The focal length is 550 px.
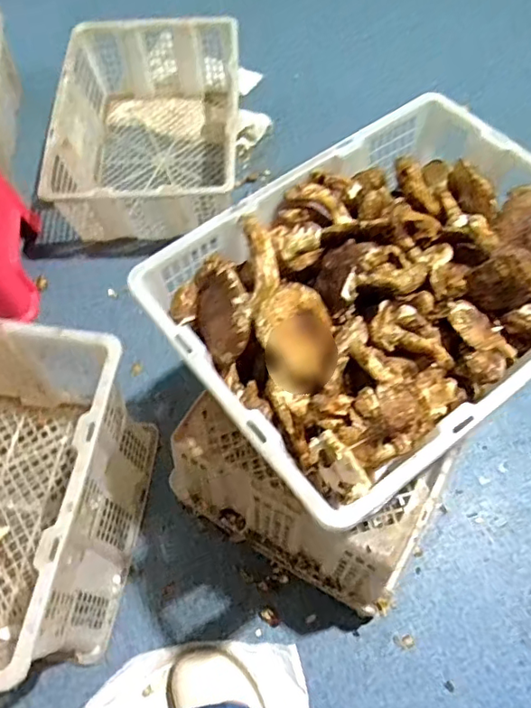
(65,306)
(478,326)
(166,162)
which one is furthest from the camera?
(166,162)

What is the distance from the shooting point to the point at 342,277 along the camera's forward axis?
606 millimetres

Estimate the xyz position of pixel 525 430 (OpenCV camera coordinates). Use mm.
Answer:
(425, 125, 904)

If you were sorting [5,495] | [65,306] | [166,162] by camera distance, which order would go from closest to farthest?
[5,495] → [65,306] → [166,162]

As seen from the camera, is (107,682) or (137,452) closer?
(107,682)

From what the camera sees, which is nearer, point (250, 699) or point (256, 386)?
point (256, 386)

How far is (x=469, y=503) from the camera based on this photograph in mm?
847

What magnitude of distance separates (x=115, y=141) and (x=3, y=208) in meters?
0.356

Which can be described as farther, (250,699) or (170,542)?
(170,542)

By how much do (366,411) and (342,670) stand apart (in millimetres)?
430

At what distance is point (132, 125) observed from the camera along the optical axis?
1262mm

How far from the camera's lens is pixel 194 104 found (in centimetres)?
132.0

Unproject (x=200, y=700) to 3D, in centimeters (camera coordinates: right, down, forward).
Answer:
(-8.5, 45.0, 71.8)

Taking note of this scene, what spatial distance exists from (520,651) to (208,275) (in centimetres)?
65.7

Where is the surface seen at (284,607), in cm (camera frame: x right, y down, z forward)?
(2.8, 36.1, 78.7)

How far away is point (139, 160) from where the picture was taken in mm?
1224

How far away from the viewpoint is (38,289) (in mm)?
1073

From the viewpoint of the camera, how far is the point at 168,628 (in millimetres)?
787

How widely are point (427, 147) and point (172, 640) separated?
0.775m

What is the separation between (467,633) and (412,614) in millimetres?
77

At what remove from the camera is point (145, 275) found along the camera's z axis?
1.963 ft

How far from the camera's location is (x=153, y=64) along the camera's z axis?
1271mm

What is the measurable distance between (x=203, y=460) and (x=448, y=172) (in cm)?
49.6
